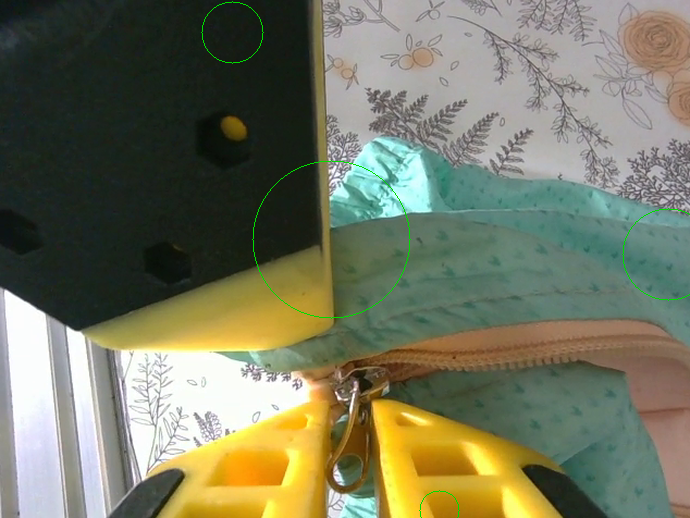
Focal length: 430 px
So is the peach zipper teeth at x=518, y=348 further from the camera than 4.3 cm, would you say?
Yes
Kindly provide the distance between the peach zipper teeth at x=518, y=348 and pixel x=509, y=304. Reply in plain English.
The actual distance between the peach zipper teeth at x=518, y=348 and pixel x=509, y=304 is close to 1.0 cm.
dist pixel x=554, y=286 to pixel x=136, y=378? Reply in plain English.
The direct distance between pixel x=554, y=286 and pixel x=136, y=378 works out to 18.6 cm.
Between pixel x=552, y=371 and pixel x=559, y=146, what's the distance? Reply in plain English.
Measured in 3D, the distance from pixel x=552, y=371 to pixel x=559, y=146 is 15.6 cm.
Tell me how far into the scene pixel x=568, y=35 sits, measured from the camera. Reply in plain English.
Pixel x=568, y=35 lies at roughly 23.4 cm from the camera.
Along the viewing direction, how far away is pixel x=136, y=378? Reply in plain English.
Seen from the camera, pixel x=136, y=378 lies at a depth of 20.1 cm.
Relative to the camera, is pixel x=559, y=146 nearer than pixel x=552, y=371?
No
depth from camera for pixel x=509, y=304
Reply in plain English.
Relative to the camera, pixel x=509, y=304 sits at a depth of 9.7 cm.
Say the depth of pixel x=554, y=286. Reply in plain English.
The depth of pixel x=554, y=286 is 10.2 cm.
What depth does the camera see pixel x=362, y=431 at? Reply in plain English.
The distance between the lens and pixel x=362, y=431 is 9.1 cm.
